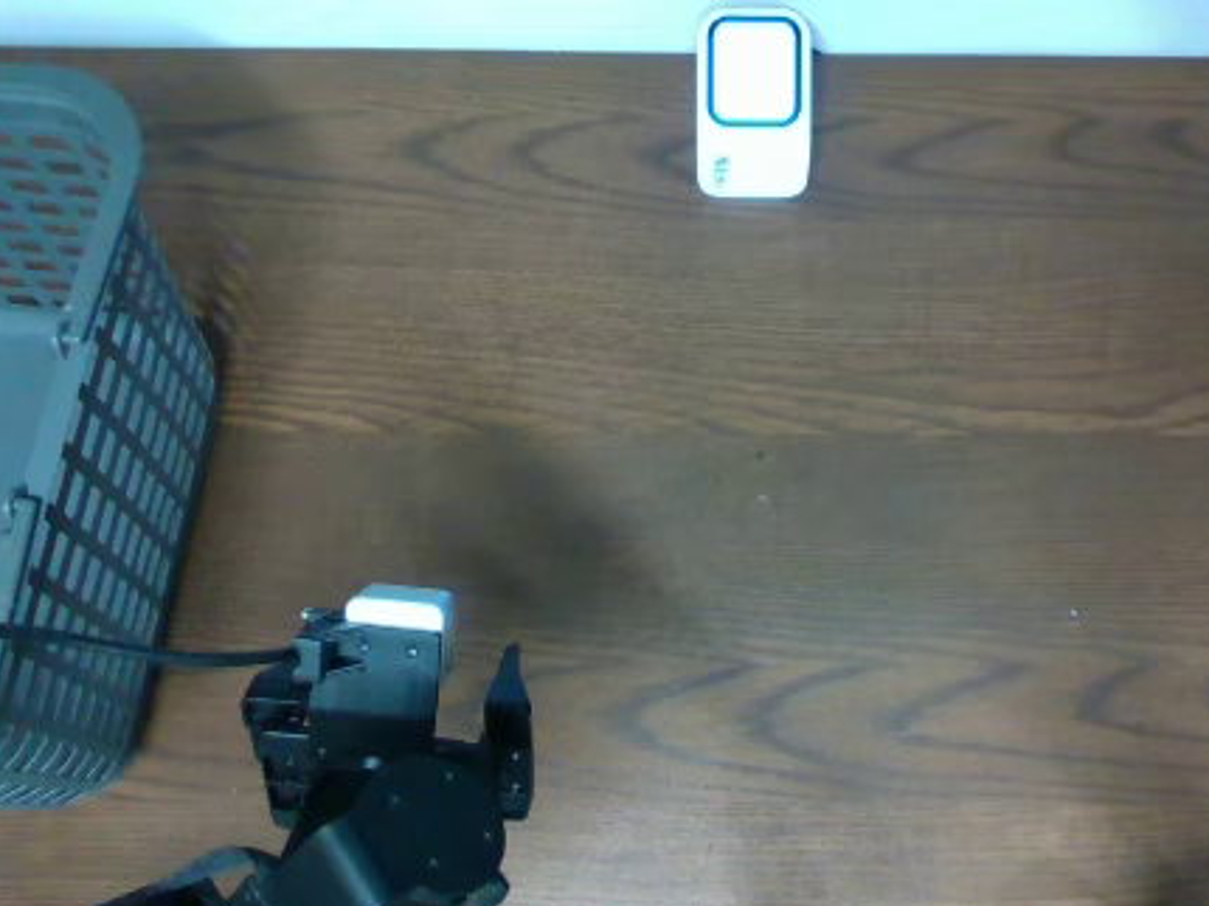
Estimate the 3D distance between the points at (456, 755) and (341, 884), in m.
0.133
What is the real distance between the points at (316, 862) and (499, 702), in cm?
15.8
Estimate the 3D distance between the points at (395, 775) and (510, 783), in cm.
14.0
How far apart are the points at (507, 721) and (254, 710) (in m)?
0.116
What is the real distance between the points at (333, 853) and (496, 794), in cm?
17.6
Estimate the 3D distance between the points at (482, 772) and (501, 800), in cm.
4.7
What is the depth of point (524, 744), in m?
0.594
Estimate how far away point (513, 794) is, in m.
0.606
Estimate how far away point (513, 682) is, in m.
0.610
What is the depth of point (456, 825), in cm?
46.9
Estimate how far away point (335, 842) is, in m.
0.436
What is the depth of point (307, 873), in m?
0.441
